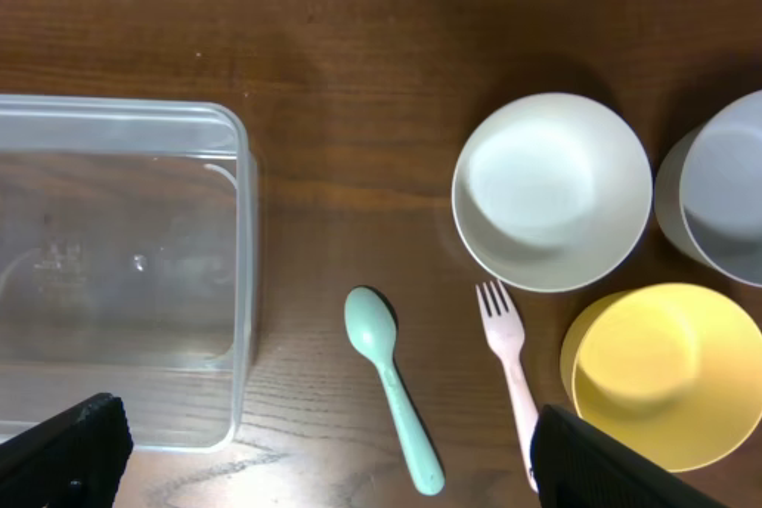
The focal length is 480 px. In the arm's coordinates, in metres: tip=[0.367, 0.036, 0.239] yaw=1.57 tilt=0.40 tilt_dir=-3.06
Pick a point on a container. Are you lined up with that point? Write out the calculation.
Container: pixel (56, 208)
Spot straight below the gripper: (337, 300)
Gap right in the picture ≈ -0.205 m
Gap up in the picture ≈ 0.067 m
Picture right, in the arm's axes = (cos(yaw), sin(yaw)) = (cos(1.57), sin(1.57)) = (0.001, 1.000)
Picture up, in the arm's axes = (-sin(yaw), cos(yaw)) = (-1.000, 0.001)
Move = gap right · picture right + gap up · picture up = -0.205 · (0.001, 1.000) + 0.067 · (-1.000, 0.001) = (-0.067, -0.205) m
Target = tip + move = (0.367, 0.036) + (-0.067, -0.205) = (0.300, -0.169) m
Length of the move = √((-0.067)² + (-0.205)²) = 0.216 m
Lined up (within 0.02 m)? 0.216 ≥ 0.02, so no
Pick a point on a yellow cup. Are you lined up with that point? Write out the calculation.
Yellow cup: pixel (663, 349)
Spot straight below the gripper: (337, 300)
Gap right in the picture ≈ 0.230 m
Gap up in the picture ≈ -0.032 m
Picture right, in the arm's axes = (cos(yaw), sin(yaw)) = (cos(1.57), sin(1.57)) = (0.001, 1.000)
Picture up, in the arm's axes = (-sin(yaw), cos(yaw)) = (-1.000, 0.001)
Move = gap right · picture right + gap up · picture up = 0.230 · (0.001, 1.000) + (-0.032) · (-1.000, 0.001) = (0.032, 0.230) m
Target = tip + move = (0.367, 0.036) + (0.032, 0.230) = (0.399, 0.266) m
Length of the move = √(0.032² + 0.230²) = 0.232 m
Lined up (within 0.02 m)? 0.232 ≥ 0.02, so no
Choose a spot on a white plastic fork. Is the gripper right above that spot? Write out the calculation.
White plastic fork: pixel (496, 307)
Spot straight below the gripper: (337, 300)
Gap right in the picture ≈ 0.112 m
Gap up in the picture ≈ -0.003 m
Picture right, in the arm's axes = (cos(yaw), sin(yaw)) = (cos(1.57), sin(1.57)) = (0.001, 1.000)
Picture up, in the arm's axes = (-sin(yaw), cos(yaw)) = (-1.000, 0.001)
Move = gap right · picture right + gap up · picture up = 0.112 · (0.001, 1.000) + (-0.003) · (-1.000, 0.001) = (0.003, 0.112) m
Target = tip + move = (0.367, 0.036) + (0.003, 0.112) = (0.370, 0.148) m
Length of the move = √(0.003² + 0.112²) = 0.112 m
Lined up (within 0.02 m)? 0.112 ≥ 0.02, so no
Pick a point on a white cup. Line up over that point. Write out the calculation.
White cup: pixel (727, 182)
Spot straight below the gripper: (337, 300)
Gap right in the picture ≈ 0.266 m
Gap up in the picture ≈ 0.084 m
Picture right, in the arm's axes = (cos(yaw), sin(yaw)) = (cos(1.57), sin(1.57)) = (0.001, 1.000)
Picture up, in the arm's axes = (-sin(yaw), cos(yaw)) = (-1.000, 0.001)
Move = gap right · picture right + gap up · picture up = 0.266 · (0.001, 1.000) + 0.084 · (-1.000, 0.001) = (-0.084, 0.266) m
Target = tip + move = (0.367, 0.036) + (-0.084, 0.266) = (0.283, 0.302) m
Length of the move = √((-0.084)² + 0.266²) = 0.279 m
Lined up to begin with (within 0.02 m)? 0.279 ≥ 0.02, so no
